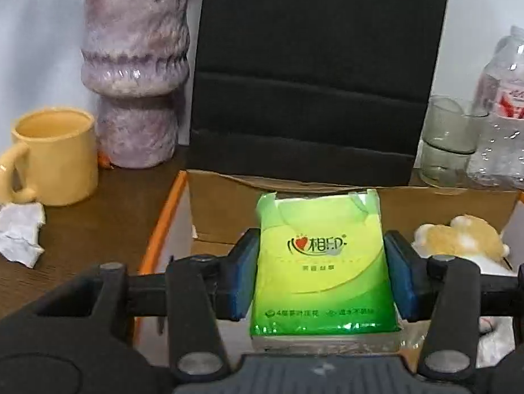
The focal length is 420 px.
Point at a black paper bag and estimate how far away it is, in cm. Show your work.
Position in the image: (319, 30)
Edge pixels: (199, 26), (435, 59)
Apparent size = √((435 − 199)² + (59 − 26)²) = 238 px
Physical size ≈ 24.9 cm
Depth = focal length × physical size ÷ apparent size = 420 × 24.9 ÷ 238 = 43.9 cm
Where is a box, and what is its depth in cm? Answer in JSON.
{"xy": [209, 210], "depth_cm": 35.8}
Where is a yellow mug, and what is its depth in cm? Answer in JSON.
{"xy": [51, 156], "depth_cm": 35.3}
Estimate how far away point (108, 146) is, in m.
0.463
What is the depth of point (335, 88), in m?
0.446
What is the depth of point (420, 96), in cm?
44.8
